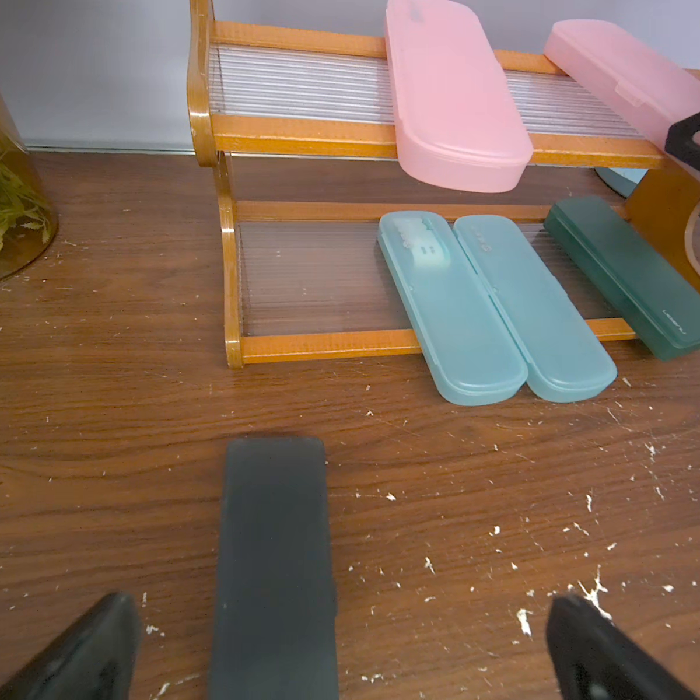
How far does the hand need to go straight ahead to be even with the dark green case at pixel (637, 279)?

Looking down the gripper's axis, the fingertips are behind the dark green case at pixel (637, 279) by 32.7 cm.

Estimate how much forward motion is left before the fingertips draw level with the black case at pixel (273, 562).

Projected onto the approach axis, the distance from the fingertips to the black case at pixel (273, 562) comes to 9.7 cm.

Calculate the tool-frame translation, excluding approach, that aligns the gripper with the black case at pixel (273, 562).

In the gripper's frame, pointing the fingers straight at the black case at pixel (273, 562) calls for a shift of 4.7 cm left and 10.7 cm down.

